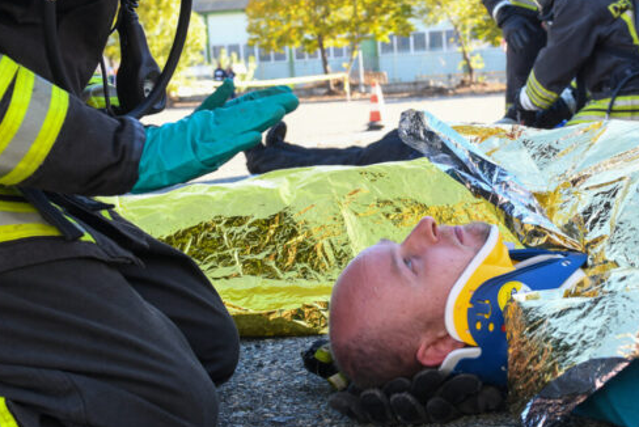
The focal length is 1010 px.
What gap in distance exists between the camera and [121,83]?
7.87 feet

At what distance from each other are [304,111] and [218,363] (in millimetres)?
14359

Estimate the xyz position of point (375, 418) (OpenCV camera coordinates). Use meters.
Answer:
(0.11, 0.41, 2.02)

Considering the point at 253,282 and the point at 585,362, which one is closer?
the point at 585,362

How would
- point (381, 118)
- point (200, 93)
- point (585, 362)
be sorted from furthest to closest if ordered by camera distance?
point (200, 93), point (381, 118), point (585, 362)

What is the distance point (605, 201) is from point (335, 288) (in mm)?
600

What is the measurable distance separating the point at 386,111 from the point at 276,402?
508 inches

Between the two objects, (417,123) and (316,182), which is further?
(316,182)

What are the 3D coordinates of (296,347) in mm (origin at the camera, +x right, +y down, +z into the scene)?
(-60, 372, 2841)

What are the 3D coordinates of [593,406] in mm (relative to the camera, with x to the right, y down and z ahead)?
(513, 363, 1851)

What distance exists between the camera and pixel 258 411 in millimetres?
2235

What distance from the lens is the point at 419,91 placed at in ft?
87.5

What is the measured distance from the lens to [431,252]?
2.08 m

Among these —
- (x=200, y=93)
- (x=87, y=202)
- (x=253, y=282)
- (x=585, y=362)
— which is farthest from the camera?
(x=200, y=93)

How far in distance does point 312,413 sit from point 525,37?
3.50 metres

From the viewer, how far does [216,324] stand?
2.42 metres

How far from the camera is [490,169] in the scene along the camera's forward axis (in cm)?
239

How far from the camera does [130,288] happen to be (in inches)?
77.8

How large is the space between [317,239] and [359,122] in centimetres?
926

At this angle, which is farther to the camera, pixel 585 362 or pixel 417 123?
pixel 417 123

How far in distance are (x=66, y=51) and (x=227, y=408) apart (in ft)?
2.73

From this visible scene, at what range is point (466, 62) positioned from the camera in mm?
27857

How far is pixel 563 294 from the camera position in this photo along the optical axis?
5.83ft
